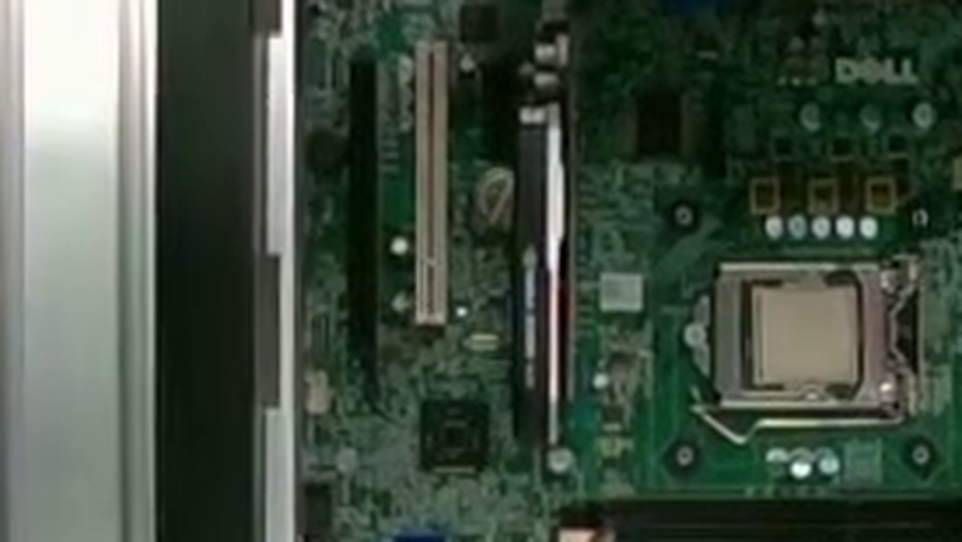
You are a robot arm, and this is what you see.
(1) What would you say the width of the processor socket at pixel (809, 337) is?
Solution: 6.4 cm.
